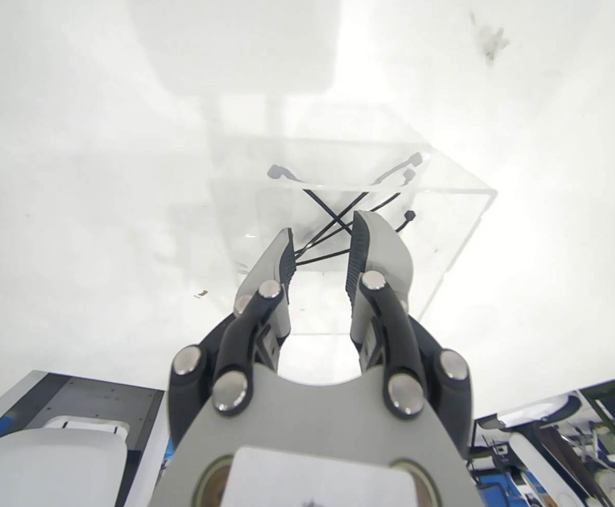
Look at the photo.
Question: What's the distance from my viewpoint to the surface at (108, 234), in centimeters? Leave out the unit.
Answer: 13.7

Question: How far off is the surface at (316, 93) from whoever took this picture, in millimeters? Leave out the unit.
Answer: 86

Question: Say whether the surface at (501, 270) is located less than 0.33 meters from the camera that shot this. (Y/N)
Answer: Y

